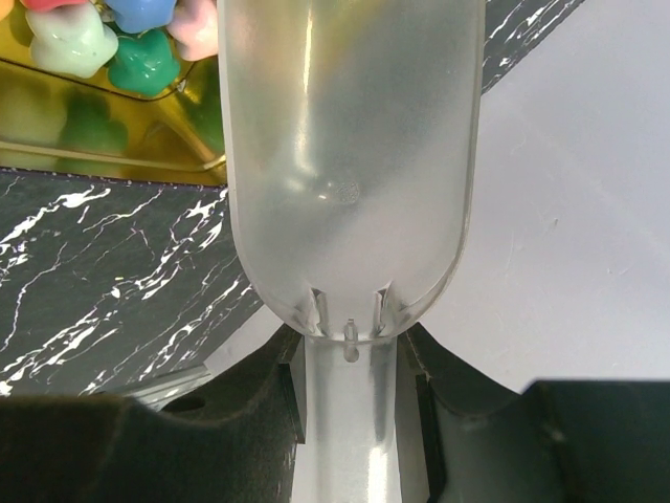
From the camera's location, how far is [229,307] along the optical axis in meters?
0.466

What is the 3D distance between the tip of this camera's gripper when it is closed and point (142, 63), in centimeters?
10.8

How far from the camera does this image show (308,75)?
102 mm

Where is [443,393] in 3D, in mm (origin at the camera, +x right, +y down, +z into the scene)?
(18, 24, 74)

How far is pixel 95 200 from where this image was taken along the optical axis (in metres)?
0.216

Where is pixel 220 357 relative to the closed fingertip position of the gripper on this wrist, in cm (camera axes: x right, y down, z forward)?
(-15.7, 12.0, 45.9)

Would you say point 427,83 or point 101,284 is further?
point 101,284

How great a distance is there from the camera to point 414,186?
0.350 ft

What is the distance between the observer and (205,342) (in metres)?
0.502

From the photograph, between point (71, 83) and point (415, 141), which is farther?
point (71, 83)

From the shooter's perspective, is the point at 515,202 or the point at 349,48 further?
the point at 515,202

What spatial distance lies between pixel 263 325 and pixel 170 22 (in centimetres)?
46.4

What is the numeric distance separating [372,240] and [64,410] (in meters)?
0.080

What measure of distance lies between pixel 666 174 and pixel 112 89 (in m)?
0.526

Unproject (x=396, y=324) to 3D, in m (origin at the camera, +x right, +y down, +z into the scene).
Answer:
(0.016, 0.018, 0.115)

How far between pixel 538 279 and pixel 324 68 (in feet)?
1.497

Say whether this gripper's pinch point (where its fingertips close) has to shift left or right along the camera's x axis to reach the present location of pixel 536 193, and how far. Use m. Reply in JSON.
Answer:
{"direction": "right", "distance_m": 0.220}

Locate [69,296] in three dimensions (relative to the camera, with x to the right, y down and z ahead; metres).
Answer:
(-0.149, 0.025, 0.261)

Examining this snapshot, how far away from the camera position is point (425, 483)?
66 mm

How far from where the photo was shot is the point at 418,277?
0.110 m

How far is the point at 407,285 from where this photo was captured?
4.34 inches

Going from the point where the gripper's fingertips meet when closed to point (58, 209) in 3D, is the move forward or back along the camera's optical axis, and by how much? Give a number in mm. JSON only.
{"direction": "forward", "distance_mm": 55}

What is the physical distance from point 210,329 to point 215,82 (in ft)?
1.131

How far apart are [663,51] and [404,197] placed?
53.9cm

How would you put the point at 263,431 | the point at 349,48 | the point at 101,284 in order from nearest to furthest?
the point at 263,431 < the point at 349,48 < the point at 101,284

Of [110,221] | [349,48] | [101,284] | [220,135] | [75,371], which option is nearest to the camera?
[349,48]

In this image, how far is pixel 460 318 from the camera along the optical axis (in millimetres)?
512
